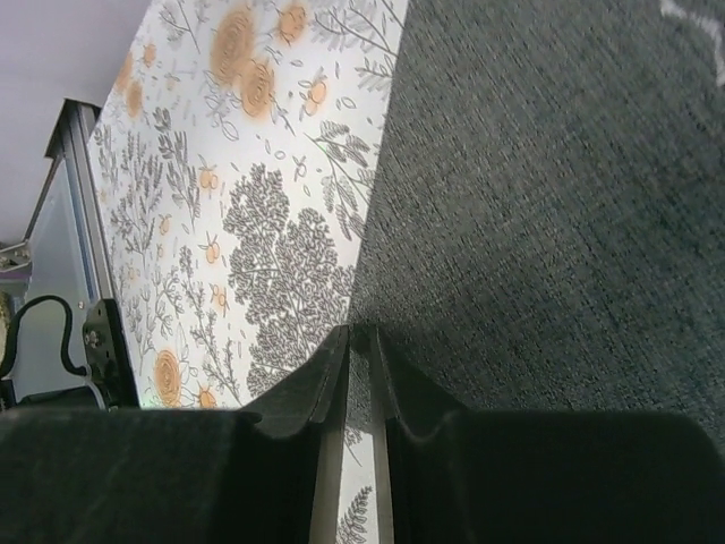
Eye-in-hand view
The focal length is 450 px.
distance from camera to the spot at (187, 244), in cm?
29.2 cm or so.

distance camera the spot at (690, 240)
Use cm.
The depth is 10.8 cm.

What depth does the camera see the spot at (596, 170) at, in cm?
Its depth is about 11.9 cm.

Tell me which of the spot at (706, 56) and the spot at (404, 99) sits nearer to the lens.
The spot at (706, 56), I think.

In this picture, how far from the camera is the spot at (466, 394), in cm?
Close to 14.3 cm.

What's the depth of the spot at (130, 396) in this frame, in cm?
Maybe 35.7 cm.

